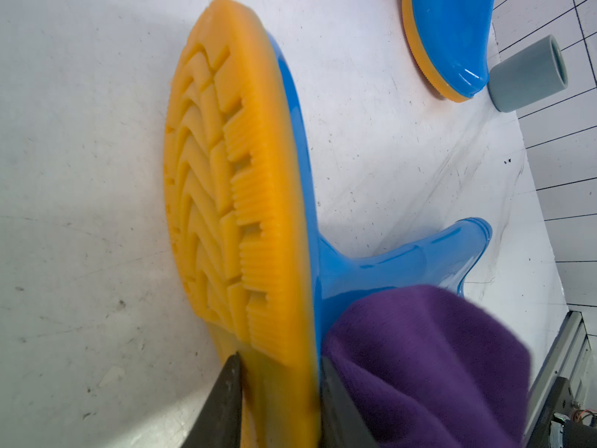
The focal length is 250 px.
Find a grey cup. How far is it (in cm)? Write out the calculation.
Location: (528, 73)
Edge pixels: (516, 53), (537, 101)
Size in the image = sqrt((537 - 516)**2 + (101 - 53)**2) = 52 px
Physical size ~ 7.3 cm
Depth = focal length * physical size / size in the image = 250 * 7.3 / 52 = 35.1 cm
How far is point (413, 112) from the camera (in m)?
0.266
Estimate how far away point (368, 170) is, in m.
0.212
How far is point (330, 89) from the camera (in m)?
0.200
